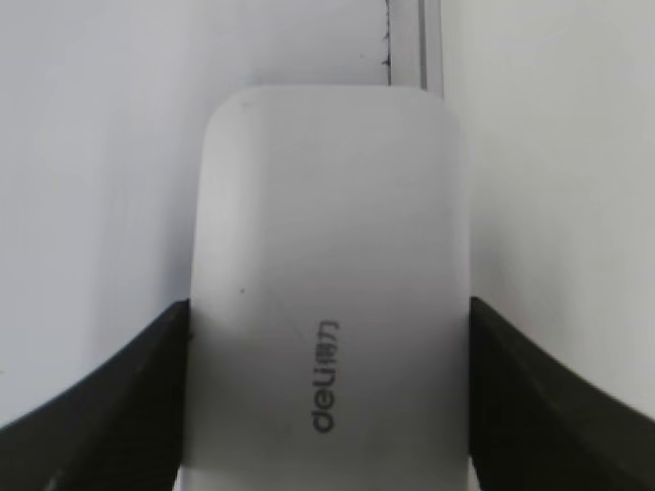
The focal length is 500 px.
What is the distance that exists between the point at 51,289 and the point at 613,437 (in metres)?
0.165

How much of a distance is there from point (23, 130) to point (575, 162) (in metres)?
0.196

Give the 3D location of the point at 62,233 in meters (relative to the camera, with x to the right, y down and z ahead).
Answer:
(-0.090, 0.002, 0.171)

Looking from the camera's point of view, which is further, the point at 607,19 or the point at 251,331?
the point at 607,19

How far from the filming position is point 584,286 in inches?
6.97

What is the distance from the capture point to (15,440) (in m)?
0.066

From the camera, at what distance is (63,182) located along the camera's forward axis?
0.174 m

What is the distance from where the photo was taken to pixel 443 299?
10.7 centimetres

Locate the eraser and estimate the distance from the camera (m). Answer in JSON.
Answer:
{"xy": [329, 255], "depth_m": 0.107}

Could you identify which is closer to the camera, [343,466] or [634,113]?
[343,466]

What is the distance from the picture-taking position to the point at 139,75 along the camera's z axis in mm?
180

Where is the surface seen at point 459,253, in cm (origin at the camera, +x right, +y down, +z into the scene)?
(2.8, 0.6, 10.9)

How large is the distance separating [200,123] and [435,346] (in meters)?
0.117

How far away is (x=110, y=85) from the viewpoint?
0.179m

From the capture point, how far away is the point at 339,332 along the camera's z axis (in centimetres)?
10.5

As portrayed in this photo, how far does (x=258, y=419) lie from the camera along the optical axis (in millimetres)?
103

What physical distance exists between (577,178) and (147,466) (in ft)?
0.543

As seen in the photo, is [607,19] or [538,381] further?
[607,19]
